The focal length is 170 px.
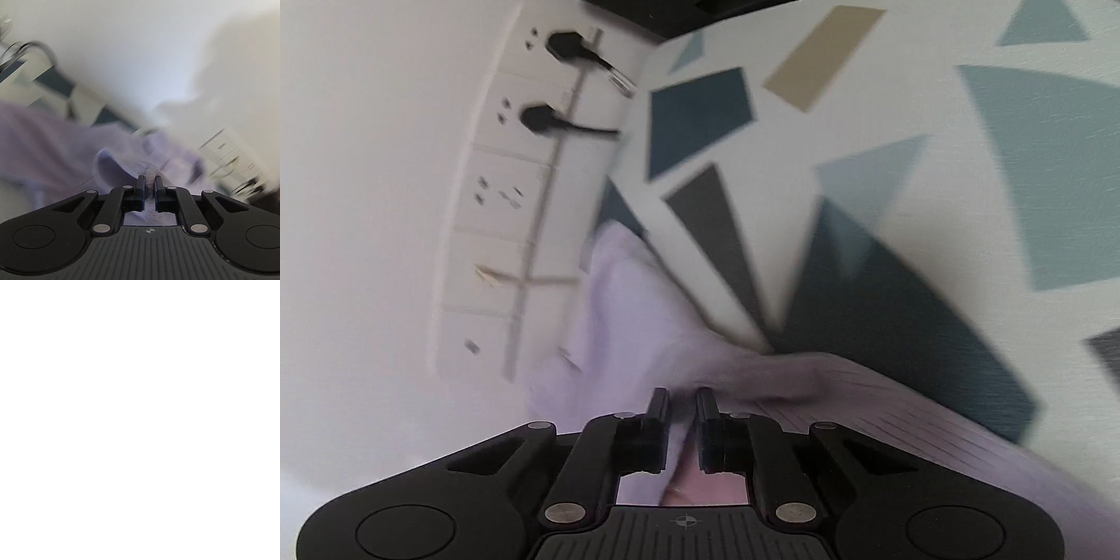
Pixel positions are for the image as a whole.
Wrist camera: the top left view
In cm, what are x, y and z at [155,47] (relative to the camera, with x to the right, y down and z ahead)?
(3.0, -20.1, 32.6)

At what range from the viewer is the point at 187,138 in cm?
46.8

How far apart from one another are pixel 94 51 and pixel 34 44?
181mm

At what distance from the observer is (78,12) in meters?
0.279

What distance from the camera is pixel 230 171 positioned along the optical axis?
1.755 ft

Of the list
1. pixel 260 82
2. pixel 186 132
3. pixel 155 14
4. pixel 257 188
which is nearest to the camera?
pixel 155 14

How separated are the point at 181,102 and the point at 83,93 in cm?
23.8

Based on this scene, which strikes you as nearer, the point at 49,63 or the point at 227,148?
the point at 49,63

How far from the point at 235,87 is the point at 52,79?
0.432 meters

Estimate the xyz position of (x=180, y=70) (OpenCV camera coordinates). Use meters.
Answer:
(0.090, -0.159, 0.352)

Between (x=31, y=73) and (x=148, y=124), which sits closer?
(x=31, y=73)

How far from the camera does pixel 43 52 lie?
336mm

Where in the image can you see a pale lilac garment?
(36,135)

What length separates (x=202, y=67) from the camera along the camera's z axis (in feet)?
1.114

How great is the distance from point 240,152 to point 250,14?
416 mm

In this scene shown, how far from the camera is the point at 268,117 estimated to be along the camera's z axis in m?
0.388

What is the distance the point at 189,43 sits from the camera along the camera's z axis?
0.308m

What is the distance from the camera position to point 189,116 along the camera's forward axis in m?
0.425
